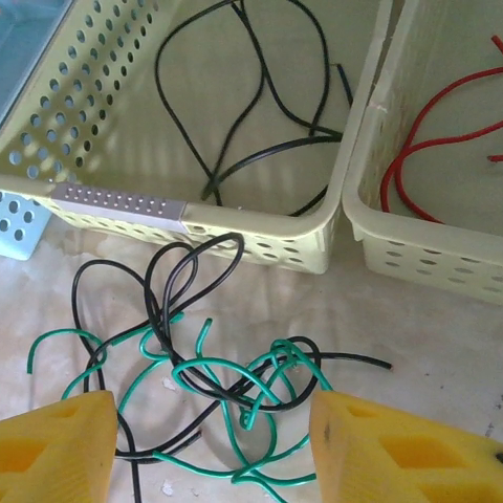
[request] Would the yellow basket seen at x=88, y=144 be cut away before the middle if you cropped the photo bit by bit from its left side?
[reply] yes
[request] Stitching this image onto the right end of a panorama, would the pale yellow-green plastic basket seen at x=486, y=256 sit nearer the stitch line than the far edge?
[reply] no
